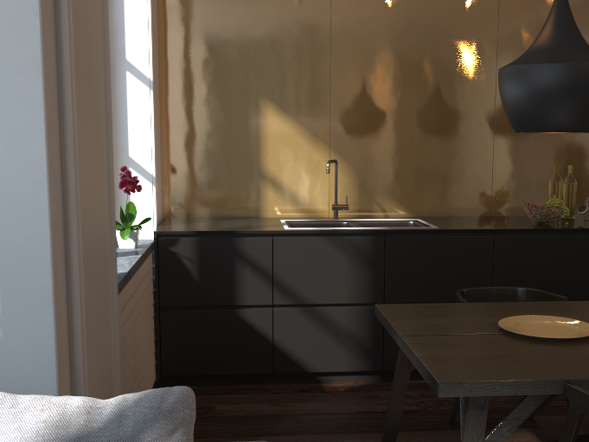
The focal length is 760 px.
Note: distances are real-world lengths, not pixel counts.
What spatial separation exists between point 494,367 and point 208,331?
86.3 inches

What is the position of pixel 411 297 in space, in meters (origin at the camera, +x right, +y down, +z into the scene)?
(0.66, 0.43, 4.31)

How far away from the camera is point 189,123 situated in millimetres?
4816

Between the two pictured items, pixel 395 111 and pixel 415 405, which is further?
pixel 395 111

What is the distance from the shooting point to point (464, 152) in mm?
4961

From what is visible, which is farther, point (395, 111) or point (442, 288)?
point (395, 111)

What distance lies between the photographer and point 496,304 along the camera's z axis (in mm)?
3279

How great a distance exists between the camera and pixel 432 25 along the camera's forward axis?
486 centimetres

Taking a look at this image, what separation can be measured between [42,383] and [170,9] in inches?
126

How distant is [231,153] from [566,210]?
81.6 inches

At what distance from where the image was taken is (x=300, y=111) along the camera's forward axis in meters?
4.86

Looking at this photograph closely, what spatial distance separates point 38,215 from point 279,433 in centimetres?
198

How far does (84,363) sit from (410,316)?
53.5 inches

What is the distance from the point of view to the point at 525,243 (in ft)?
14.2

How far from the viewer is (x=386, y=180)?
4.94 metres

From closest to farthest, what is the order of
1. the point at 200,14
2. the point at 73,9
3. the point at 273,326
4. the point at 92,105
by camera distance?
the point at 73,9 → the point at 92,105 → the point at 273,326 → the point at 200,14

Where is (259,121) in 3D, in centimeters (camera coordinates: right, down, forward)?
(-22, -62, 485)

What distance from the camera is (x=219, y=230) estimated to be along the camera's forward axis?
421cm

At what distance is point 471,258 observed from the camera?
14.2 feet

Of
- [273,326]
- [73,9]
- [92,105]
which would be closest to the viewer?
[73,9]

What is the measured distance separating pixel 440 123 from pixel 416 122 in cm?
16

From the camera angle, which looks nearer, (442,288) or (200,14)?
(442,288)

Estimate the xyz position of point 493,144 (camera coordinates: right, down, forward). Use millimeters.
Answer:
(1294, -500, 4966)
